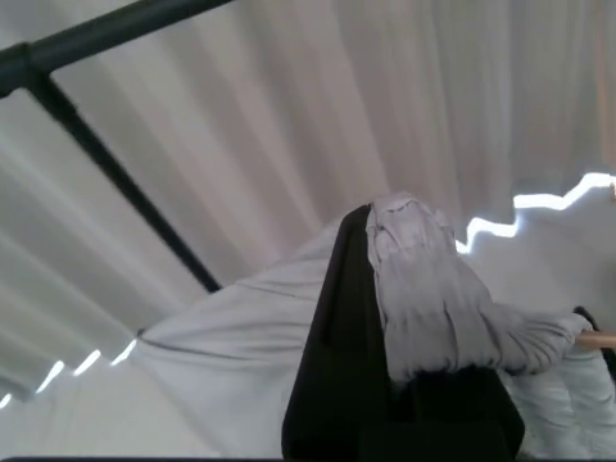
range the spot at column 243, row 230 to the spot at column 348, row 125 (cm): 51
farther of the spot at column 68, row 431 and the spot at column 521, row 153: spot at column 68, row 431
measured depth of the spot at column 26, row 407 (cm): 171
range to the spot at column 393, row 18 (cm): 96
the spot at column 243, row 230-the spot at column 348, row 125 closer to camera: spot at column 348, row 125
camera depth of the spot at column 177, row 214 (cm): 129
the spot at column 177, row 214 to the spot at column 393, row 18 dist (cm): 81
